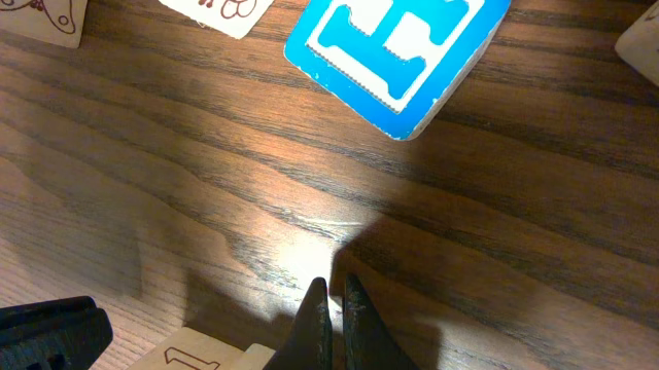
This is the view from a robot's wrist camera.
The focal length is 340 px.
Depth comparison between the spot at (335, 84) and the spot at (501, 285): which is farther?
spot at (501, 285)
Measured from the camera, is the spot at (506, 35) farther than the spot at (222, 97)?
nope
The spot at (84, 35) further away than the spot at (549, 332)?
yep
